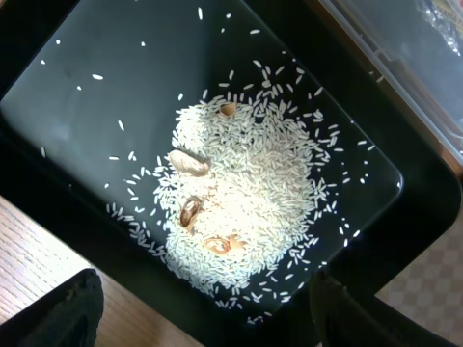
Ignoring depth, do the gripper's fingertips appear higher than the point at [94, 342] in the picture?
yes

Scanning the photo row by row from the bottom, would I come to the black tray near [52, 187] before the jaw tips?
no

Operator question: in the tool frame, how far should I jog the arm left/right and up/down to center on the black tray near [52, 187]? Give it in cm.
left 10.0 cm / down 2.7 cm

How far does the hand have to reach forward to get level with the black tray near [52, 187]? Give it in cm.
11.1 cm

